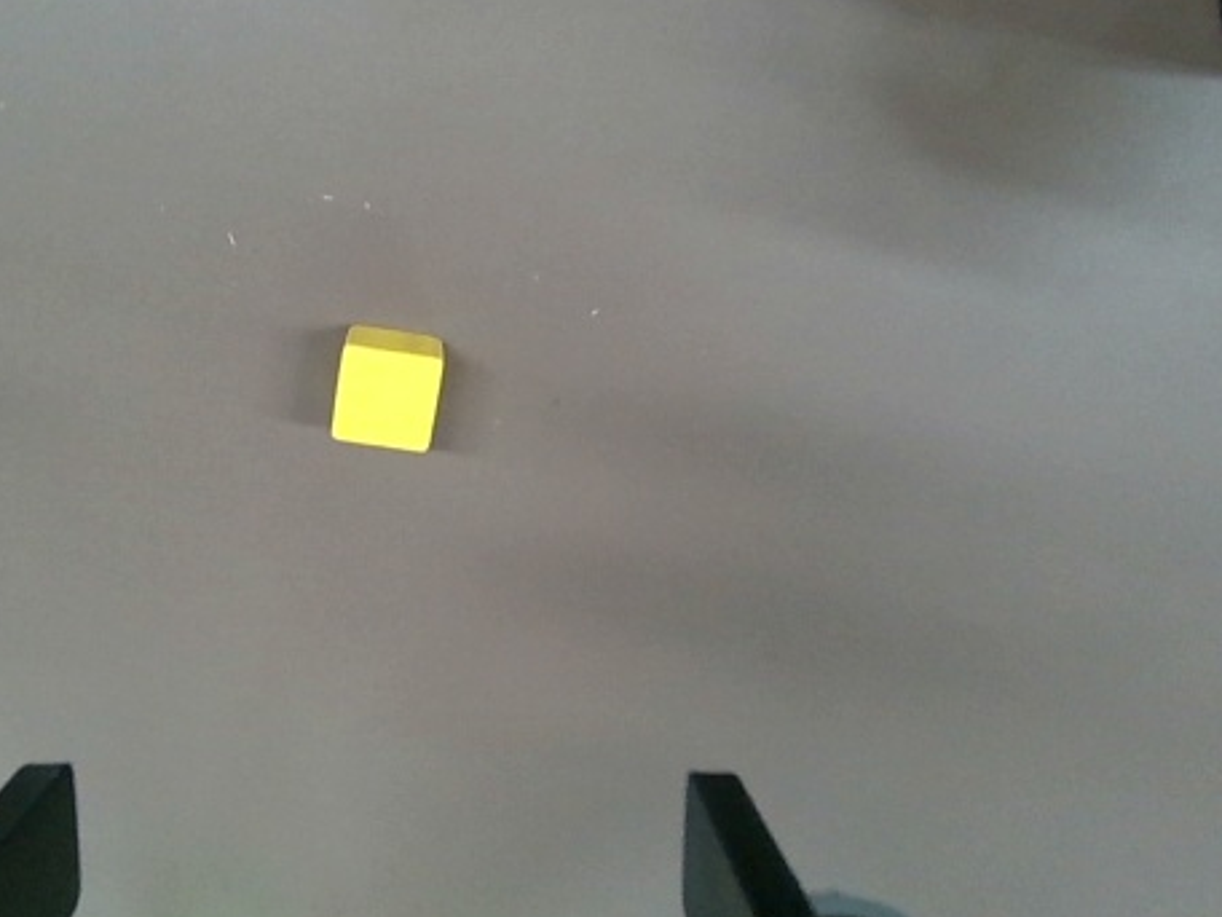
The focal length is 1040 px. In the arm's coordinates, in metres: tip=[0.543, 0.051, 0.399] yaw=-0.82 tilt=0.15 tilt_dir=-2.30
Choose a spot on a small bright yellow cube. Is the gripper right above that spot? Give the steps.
Small bright yellow cube: pixel (389, 368)
Spot straight below the gripper: (420, 347)
Gap right in the image ≈ -0.014 m
Gap up in the image ≈ -0.008 m
Image right, in the arm's axes = (cos(yaw), sin(yaw)) = (cos(-0.82), sin(-0.82)) = (0.682, -0.731)
Image up, in the arm's axes = (-sin(yaw), cos(yaw)) = (0.731, 0.682)
Move = gap right × image right + gap up × image up = -0.014 × (0.682, -0.731) + (-0.008) × (0.731, 0.682) = (-0.015, 0.005) m
New position = tip + move = (0.543, 0.051) + (-0.015, 0.005) = (0.528, 0.056) m
Length of the move = √((-0.015)² + 0.005²) = 0.016 m
Lined up (within 0.02 m)? 0.016 < 0.02, so yes
